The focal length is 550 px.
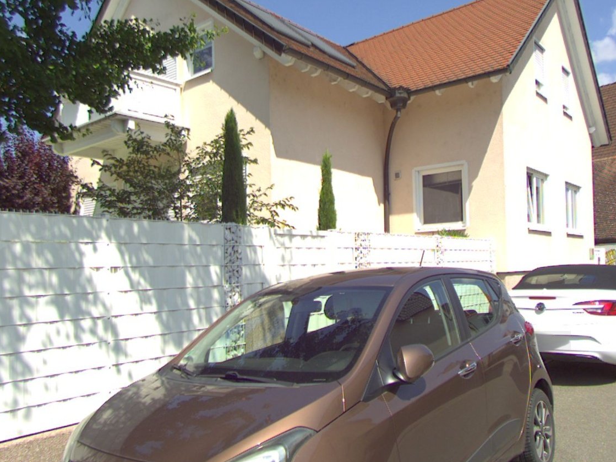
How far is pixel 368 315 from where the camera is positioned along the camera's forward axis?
15.8 ft

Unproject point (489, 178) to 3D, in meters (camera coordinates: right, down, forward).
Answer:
(3.73, -1.03, 11.58)

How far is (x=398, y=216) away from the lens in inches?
507

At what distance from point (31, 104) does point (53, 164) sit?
27.2 feet

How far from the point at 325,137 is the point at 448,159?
9.33 feet

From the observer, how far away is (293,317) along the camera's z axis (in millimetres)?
4170

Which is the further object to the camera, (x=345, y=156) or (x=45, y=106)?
(x=345, y=156)

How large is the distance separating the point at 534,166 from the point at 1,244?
38.3 feet

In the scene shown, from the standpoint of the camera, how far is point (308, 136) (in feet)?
35.7

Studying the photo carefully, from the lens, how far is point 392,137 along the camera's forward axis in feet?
42.8

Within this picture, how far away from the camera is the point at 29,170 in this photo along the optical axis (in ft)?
43.4

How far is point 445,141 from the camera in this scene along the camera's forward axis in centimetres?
1222

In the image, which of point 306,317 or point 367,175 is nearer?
point 306,317

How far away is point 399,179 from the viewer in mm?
12911

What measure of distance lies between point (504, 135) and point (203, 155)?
664 centimetres

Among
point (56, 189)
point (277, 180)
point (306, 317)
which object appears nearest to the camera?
point (306, 317)

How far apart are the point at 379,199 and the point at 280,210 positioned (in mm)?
3489

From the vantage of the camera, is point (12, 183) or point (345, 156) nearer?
point (345, 156)

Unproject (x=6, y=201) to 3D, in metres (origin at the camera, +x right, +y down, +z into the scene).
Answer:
(-7.60, -0.70, 13.43)

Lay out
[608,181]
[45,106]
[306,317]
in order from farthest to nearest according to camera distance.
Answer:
[608,181], [45,106], [306,317]

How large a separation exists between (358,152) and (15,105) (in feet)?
24.9

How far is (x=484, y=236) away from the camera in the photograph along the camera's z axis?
1152cm

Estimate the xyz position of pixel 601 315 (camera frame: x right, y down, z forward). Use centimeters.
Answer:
(354, 99, 675)
